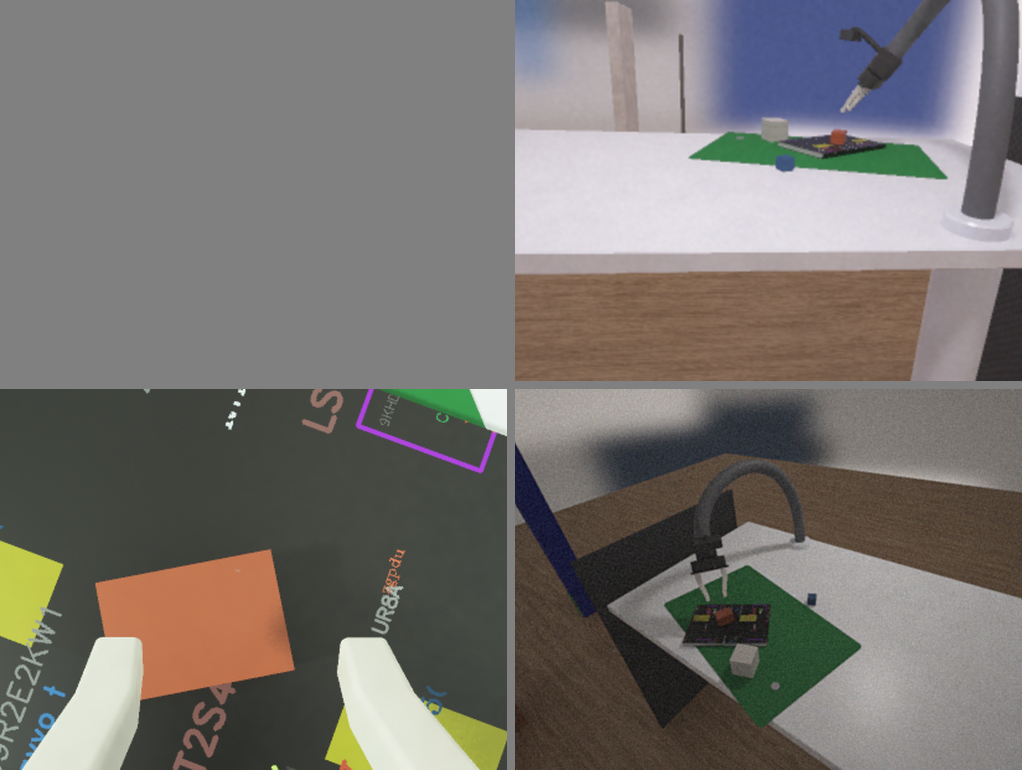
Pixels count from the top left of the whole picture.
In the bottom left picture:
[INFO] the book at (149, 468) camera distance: 247 millimeters
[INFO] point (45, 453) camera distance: 246 millimeters
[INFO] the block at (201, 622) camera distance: 215 millimeters
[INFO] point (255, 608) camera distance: 216 millimeters
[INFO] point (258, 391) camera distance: 252 millimeters
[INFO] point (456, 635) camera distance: 249 millimeters
